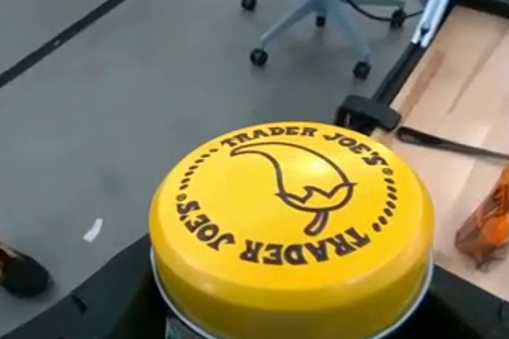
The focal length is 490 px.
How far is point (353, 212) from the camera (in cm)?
7.5
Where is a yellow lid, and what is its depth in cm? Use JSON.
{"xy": [292, 215], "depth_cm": 7.6}
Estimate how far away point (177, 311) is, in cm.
7.9
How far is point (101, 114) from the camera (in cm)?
172.8
